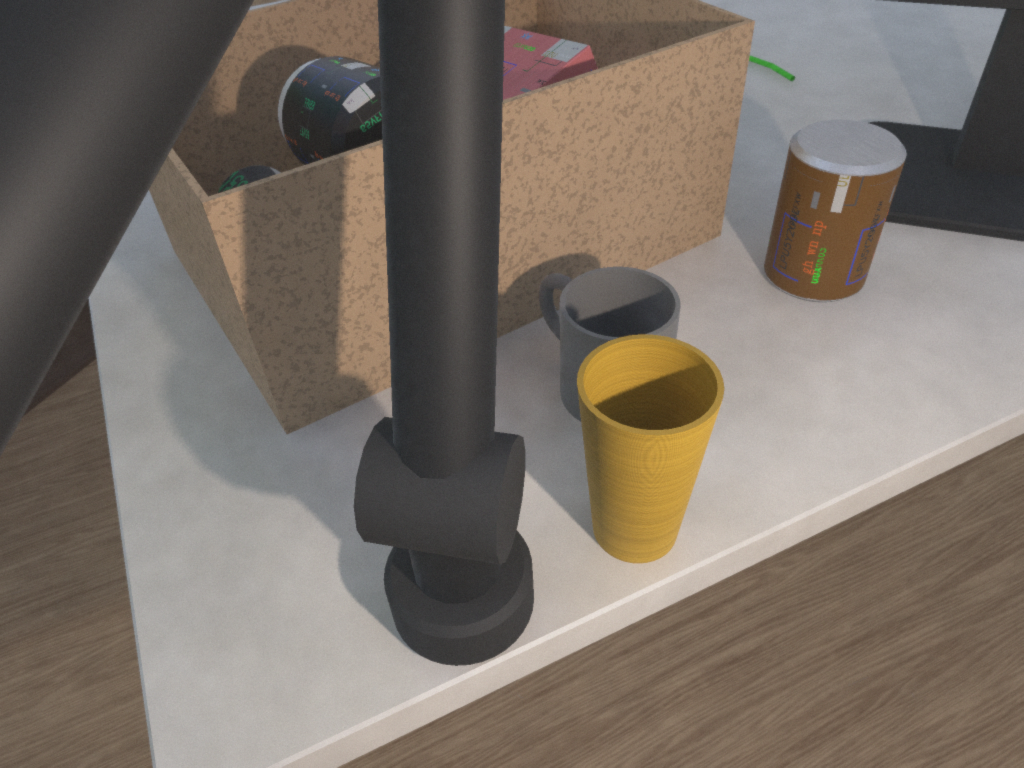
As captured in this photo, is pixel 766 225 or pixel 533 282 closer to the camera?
pixel 533 282

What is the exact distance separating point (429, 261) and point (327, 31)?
438mm

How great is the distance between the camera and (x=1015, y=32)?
60.4 centimetres

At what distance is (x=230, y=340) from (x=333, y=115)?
19.0cm

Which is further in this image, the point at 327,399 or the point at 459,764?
the point at 459,764

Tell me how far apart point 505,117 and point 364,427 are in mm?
212

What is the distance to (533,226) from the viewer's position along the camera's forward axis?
52.3cm

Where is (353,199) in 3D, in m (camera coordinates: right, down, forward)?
(-0.088, -0.102, 0.435)

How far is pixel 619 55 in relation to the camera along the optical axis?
2.143 feet

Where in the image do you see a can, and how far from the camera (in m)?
[832, 208], 0.521 m

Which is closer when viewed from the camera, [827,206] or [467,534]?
[467,534]

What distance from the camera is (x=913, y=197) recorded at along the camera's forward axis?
655 mm

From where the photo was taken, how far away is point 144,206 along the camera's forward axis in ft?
2.378

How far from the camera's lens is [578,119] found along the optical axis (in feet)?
1.613

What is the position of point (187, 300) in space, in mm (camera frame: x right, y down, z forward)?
(-255, -66, 616)

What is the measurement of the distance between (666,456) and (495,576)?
10.1 centimetres

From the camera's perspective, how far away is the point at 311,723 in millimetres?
370

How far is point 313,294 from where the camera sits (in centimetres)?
45.6
